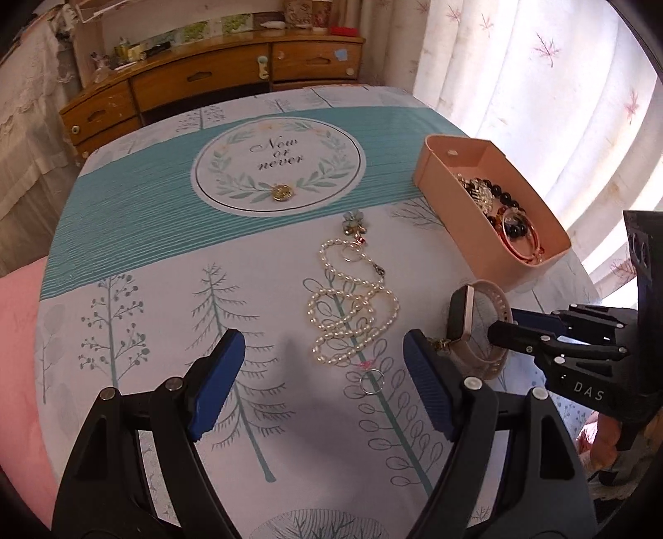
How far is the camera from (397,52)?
23.71 inches

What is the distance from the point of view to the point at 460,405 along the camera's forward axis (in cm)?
6.2

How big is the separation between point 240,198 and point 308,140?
124mm

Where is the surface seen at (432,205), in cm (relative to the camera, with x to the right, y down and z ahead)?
(10.7, -5.4, 23.3)

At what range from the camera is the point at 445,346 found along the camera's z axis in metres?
0.151

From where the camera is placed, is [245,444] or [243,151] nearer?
[245,444]

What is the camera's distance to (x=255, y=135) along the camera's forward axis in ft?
0.954

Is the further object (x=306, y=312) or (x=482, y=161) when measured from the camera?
(x=482, y=161)

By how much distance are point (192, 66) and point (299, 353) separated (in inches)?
35.13

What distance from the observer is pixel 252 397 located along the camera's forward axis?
13.4cm

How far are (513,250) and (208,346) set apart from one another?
26.6 cm

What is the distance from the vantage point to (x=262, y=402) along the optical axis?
0.436 ft

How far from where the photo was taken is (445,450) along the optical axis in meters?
0.117

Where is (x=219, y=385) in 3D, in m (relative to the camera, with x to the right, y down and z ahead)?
(-0.040, 0.047, 0.082)

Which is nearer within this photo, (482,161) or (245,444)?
(245,444)

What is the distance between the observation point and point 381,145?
293mm

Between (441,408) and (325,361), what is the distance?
92 mm

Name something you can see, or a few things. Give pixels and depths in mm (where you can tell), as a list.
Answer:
- small ring (371, 381)
- wooden dresser (206, 78): 615 mm
- gold pendant (283, 192): 227 mm
- pearl necklace (352, 311)
- tree-print cloth (165, 290): 168 mm
- flower charm (354, 221): 215 mm
